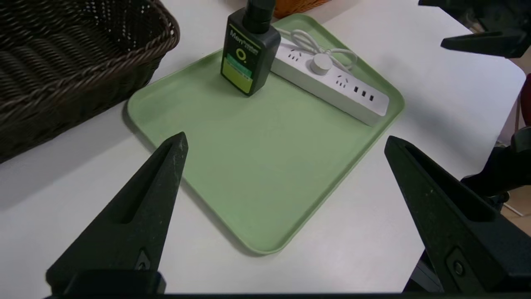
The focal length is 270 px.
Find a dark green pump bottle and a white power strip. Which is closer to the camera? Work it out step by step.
Dark green pump bottle: pixel (249, 52), depth ≈ 32.9 cm
White power strip: pixel (332, 83), depth ≈ 40.8 cm
Compare the depths: 32.9 < 40.8
Closer to the camera: dark green pump bottle
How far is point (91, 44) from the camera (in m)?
0.364
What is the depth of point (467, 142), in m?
0.469
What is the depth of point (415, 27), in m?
0.605
